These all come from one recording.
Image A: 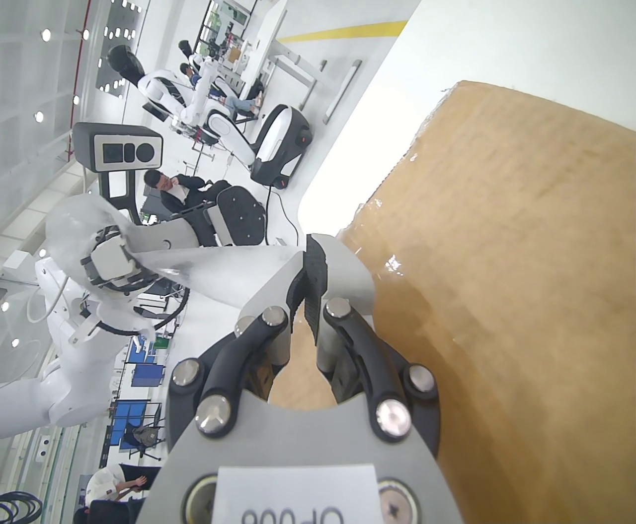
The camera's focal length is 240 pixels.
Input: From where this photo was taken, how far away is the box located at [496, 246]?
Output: Close to 7.8 cm.
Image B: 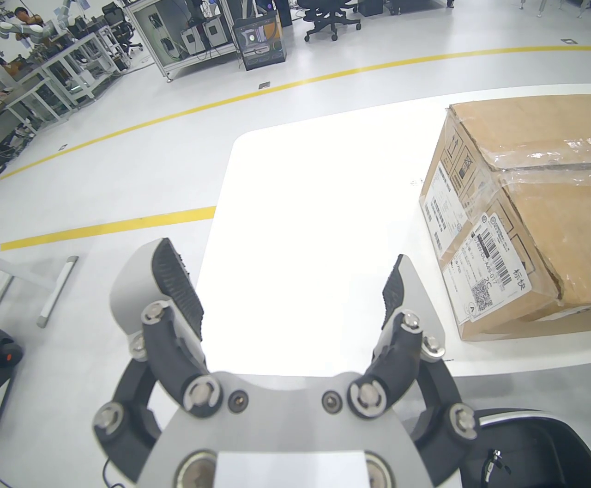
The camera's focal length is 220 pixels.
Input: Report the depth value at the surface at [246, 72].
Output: 251.6 cm or so.
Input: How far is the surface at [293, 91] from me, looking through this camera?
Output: I'd say 201.1 cm.
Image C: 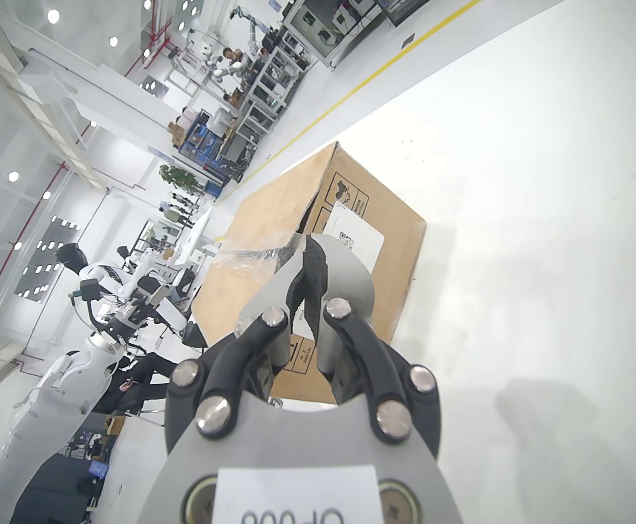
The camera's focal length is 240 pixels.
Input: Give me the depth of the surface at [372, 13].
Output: I'd say 257.4 cm.
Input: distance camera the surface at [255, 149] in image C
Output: 523.5 cm.
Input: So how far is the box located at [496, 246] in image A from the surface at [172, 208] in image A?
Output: About 264.9 cm.
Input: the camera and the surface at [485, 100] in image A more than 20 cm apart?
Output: no
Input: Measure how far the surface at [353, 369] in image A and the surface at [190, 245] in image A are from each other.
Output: The distance is about 19.2 cm.
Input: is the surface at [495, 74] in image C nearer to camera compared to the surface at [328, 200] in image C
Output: no
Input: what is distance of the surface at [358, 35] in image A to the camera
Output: The depth is 180.0 cm.
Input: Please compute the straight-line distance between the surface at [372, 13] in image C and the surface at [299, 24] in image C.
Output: That's roughly 101.4 cm.
